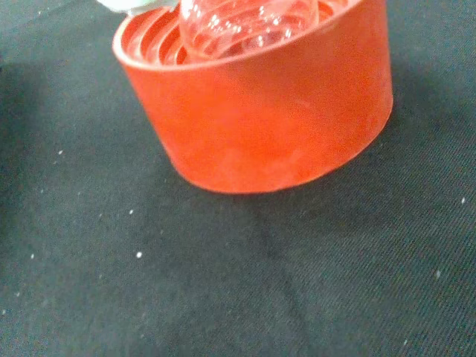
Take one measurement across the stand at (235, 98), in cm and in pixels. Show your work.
Physical size ≈ 8.9 cm
Endpoints: (142, 103), (391, 92)
Size in pixels = √((391 - 142)² + (103 - 92)²) = 249 px
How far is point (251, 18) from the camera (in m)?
0.154
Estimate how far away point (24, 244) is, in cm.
17.2
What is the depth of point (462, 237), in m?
0.121
